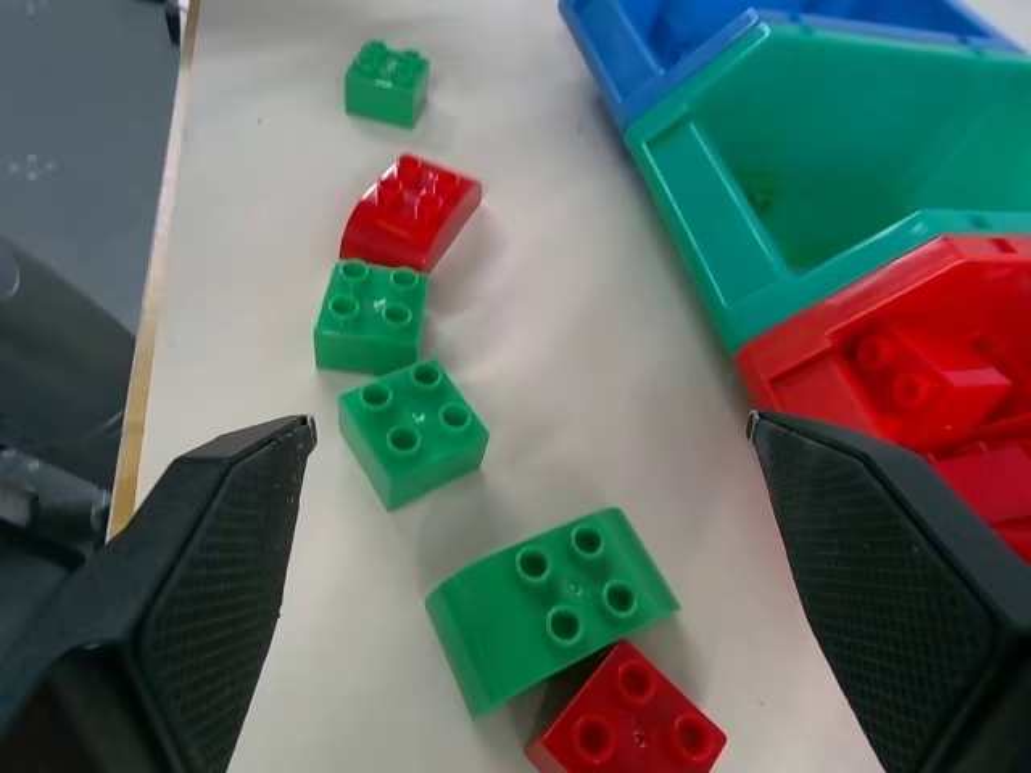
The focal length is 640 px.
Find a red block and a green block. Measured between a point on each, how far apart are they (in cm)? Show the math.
Red block: at (413, 213), depth ≈ 22.1 cm
Green block: at (538, 604), depth ≈ 15.0 cm
Difference across the image ≈ 11.9 cm
Depth difference = 22.1 - 15.0 = 7.1 cm
Total distance = √(difference across the image² + depth difference²) = √(11.9² + 7.1²) = 13.9 cm
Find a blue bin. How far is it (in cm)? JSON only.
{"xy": [641, 47], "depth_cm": 28.1}
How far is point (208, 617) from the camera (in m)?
0.06
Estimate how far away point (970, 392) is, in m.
0.17
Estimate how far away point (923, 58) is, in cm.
24.8
